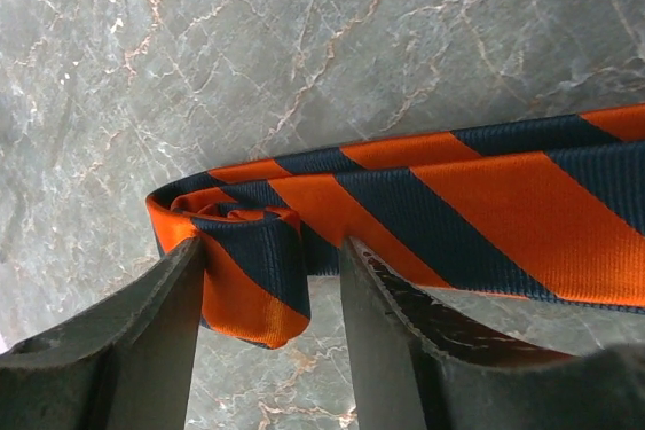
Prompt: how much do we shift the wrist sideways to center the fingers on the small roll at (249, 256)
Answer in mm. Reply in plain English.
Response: For the fingers to line up with the small roll at (249, 256), the hand should shift 6mm left.

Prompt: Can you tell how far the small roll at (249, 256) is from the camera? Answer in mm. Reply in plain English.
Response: The distance between the camera and the small roll at (249, 256) comes out to 142mm.

